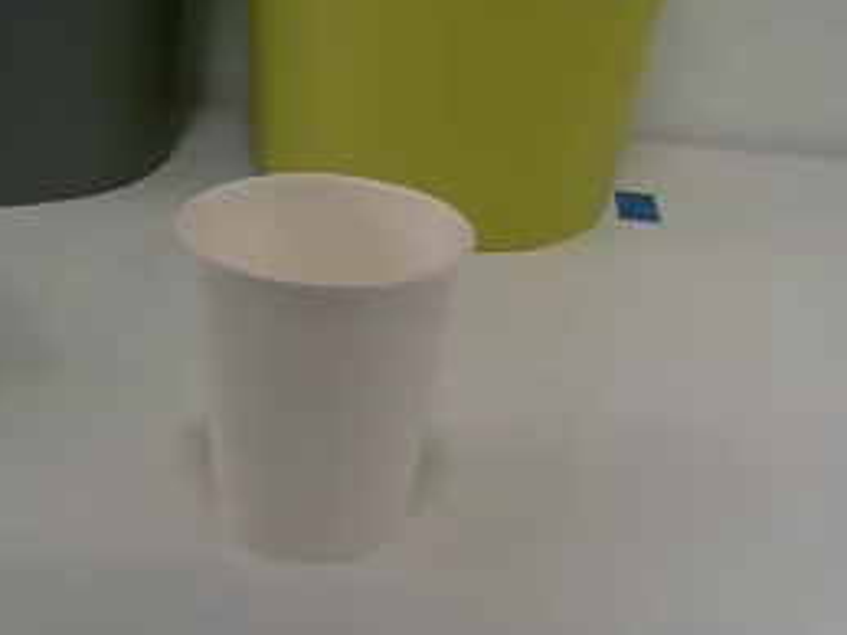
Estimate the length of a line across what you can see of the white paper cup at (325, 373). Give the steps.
True size ≈ 10.0 cm
Edge pixels: (325, 175), (325, 558)
Size in the image = 558 - 175 = 383 px
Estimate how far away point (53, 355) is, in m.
0.419
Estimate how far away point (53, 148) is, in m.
0.526
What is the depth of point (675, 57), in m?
0.654
